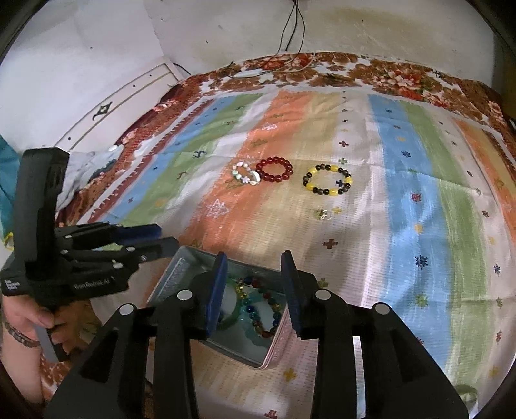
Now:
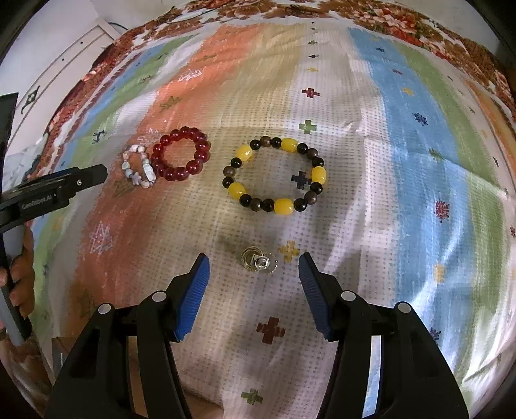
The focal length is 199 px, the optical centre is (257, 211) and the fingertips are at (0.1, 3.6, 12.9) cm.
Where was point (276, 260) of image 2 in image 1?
[331, 214]
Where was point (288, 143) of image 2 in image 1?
[333, 167]
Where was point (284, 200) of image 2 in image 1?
[333, 190]
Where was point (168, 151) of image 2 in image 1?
[266, 168]
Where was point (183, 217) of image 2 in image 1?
[282, 197]
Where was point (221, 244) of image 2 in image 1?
[303, 209]
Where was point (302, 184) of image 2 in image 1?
[341, 185]
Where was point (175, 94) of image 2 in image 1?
[261, 138]
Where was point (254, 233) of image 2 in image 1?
[320, 204]
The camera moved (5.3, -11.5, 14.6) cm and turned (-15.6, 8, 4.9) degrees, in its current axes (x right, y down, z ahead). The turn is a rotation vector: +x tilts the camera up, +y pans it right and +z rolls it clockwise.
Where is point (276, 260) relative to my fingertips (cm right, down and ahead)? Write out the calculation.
Same point in image 1: (331, 214)
Lens distortion: small
Without the rotation = (331, 214) rotated by (15.6, -8, -4.9) degrees = (300, 154)
Disparity in y = 154 - 260 = -106 px
Pixels from centre = 154 - 211 = -57 px
Depth = (focal length · move down - pixels from centre · move ahead) / disparity = (199 · (-11.5) - (-57) · 14.6) / (-106) = (-2288.5 - (-832.2)) / (-106) = -1456.3 / (-106) = 13.7 cm
Right of the camera = (x - centre x) · depth / focal length = (276 - 257) · 13.7 / 199 = 1.3 cm
Down from the camera = (y - centre y) · depth / focal length = (260 - 211) · 13.7 / 199 = 3.4 cm
From the fingertips = (right, down, depth) - fingertips = (1.3, 3.4, 13.7) - (0.1, 3.6, 12.9) = (1.2, -0.2, 0.8) cm
Between the fingers? maybe
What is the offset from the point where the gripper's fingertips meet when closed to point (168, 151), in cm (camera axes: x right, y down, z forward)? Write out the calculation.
Same point in image 1: (266, 168)
Lens distortion: too large to triangulate
Depth ≈ 19.5 cm
Right of the camera ≈ -9.7 cm
Down from the camera ≈ -6.5 cm
From the fingertips = (right, down, depth) - fingertips = (-9.7, -6.5, 19.5) - (0.1, 3.6, 12.9) = (-9.8, -10.1, 6.6) cm
Between the fingers? no
